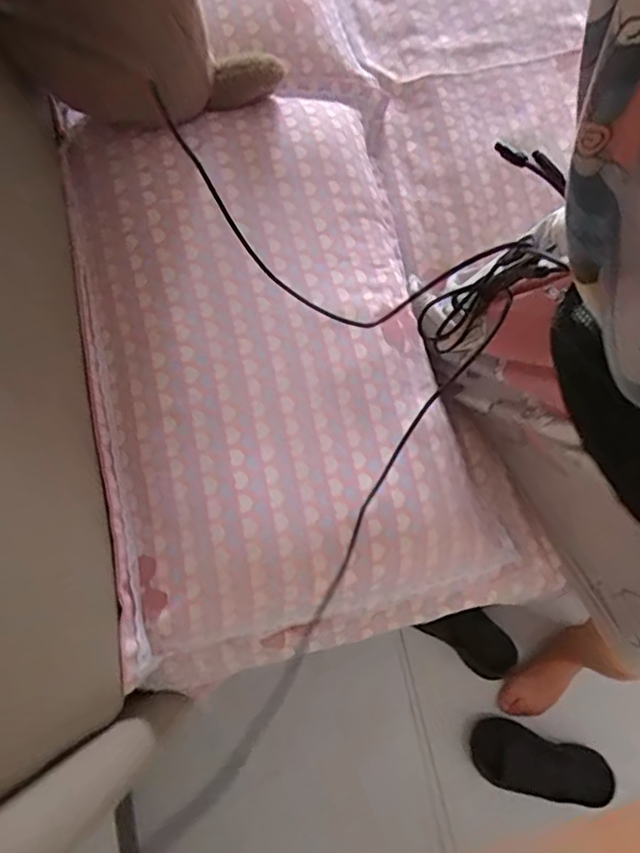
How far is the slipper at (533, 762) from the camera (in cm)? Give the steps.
Opposite edges: (468, 740), (615, 793)
Physical size across the view ≈ 27.0 cm
Size in pixels = √((615 − 468)² + (793 − 740)²) = 156 px
Focal length ≈ 580 px
Distance from the camera = focal length × physical size ÷ size in pixels = 580 × 27.0 ÷ 156 = 100.4 cm
